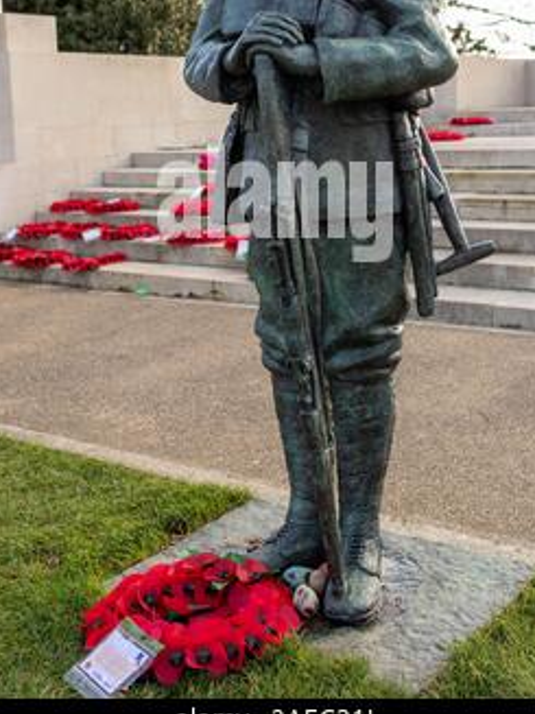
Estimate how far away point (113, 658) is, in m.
2.508
